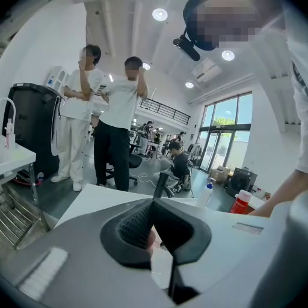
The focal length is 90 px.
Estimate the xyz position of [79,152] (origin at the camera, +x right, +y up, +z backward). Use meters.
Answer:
(-0.867, 0.017, -0.879)

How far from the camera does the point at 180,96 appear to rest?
237.00 inches

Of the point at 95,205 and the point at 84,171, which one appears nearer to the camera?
the point at 95,205

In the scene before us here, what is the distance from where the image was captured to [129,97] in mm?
838

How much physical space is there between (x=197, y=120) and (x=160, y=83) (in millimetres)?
3769

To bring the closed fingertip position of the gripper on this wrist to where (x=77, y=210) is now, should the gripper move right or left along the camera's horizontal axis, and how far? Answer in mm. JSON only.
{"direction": "left", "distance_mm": 272}

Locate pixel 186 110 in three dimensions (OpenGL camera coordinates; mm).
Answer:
(2472, 3362, -6378)

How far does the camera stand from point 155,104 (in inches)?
235.50

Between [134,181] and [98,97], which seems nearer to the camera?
[134,181]

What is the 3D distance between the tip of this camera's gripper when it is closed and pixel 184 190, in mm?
1975

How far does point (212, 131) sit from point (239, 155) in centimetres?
214.2

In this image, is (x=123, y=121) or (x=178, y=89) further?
(x=178, y=89)

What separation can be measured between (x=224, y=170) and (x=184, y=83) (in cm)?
608.3

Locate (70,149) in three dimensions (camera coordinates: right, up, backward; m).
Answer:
(-0.949, 0.058, -0.822)

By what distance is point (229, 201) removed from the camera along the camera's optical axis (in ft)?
5.97

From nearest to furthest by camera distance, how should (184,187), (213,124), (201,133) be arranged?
(184,187) < (213,124) < (201,133)

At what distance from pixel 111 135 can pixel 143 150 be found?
11.191 ft

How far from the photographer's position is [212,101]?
465.0 centimetres

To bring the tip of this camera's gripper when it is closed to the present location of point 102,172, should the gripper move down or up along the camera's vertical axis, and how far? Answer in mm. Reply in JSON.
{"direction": "down", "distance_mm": 180}

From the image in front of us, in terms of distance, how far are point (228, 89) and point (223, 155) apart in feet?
11.80

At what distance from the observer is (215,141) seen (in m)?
4.40

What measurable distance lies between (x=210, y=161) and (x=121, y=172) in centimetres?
487.6

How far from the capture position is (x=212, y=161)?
427.1 centimetres

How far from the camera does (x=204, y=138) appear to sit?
5137mm

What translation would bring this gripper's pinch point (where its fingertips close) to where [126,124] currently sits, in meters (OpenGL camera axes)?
(-0.292, 0.350, -0.767)

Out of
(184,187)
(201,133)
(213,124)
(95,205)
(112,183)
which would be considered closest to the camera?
(95,205)

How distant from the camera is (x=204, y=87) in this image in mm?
4708
